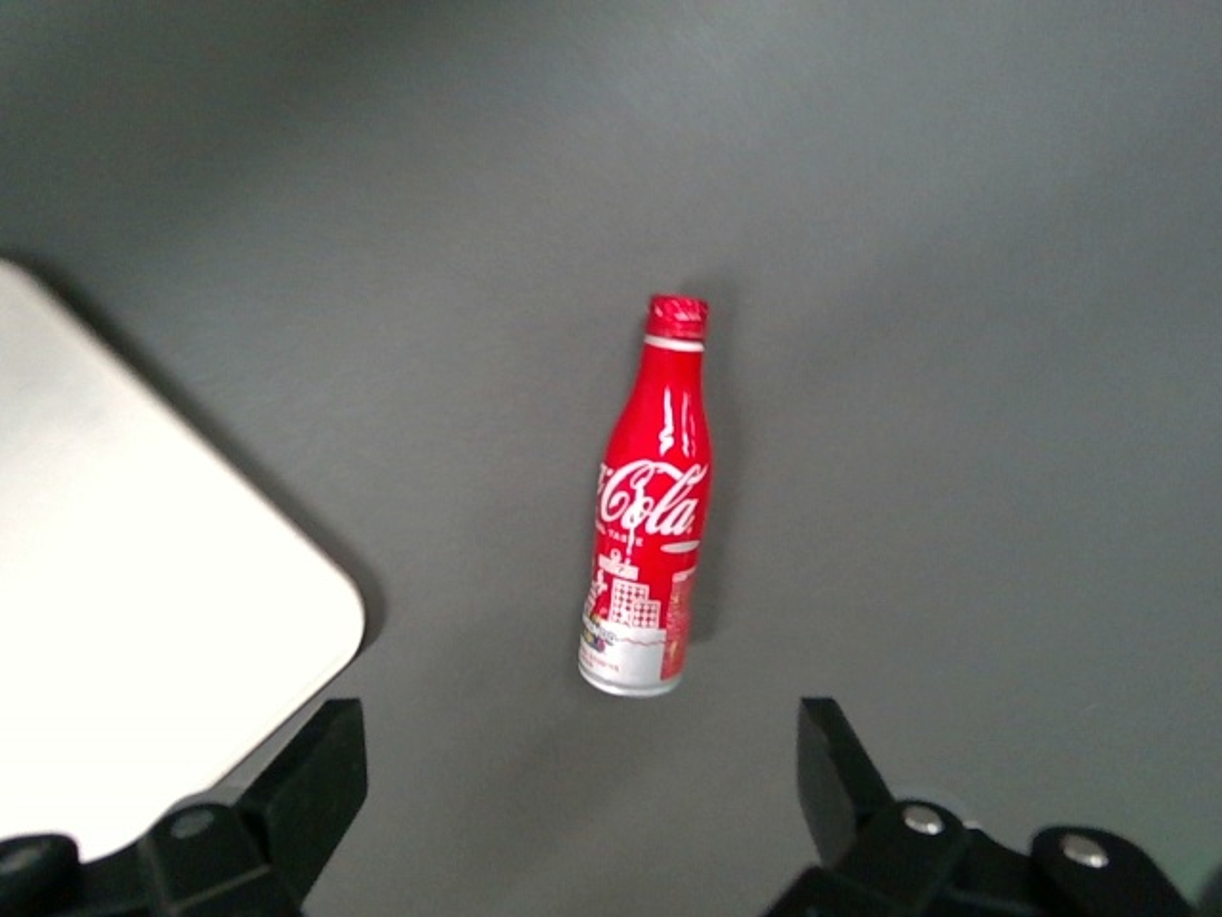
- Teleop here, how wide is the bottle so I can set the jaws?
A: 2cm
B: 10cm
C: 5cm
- C
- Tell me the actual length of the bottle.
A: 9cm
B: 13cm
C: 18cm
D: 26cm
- C
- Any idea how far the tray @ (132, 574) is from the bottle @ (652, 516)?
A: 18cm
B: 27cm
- B
